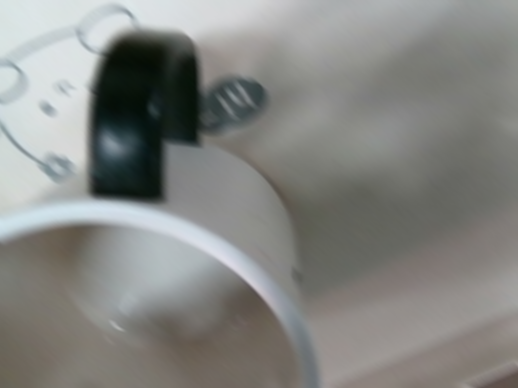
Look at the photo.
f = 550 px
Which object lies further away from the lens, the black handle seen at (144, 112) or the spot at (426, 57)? spot at (426, 57)
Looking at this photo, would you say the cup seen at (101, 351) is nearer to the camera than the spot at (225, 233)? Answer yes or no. No
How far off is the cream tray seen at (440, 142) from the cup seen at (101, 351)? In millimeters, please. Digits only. 139
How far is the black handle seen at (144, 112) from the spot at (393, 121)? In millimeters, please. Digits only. 102
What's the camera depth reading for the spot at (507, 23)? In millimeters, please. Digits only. 181
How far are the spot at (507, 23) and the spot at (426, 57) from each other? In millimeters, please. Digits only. 30
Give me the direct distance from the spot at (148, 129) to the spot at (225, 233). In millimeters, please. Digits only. 27
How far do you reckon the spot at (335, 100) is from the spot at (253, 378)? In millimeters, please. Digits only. 97
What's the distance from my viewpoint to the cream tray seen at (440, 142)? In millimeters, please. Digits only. 195
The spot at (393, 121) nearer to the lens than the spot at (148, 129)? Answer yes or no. No
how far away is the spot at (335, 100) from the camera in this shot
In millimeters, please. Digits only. 191
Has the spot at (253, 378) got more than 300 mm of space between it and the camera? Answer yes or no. No
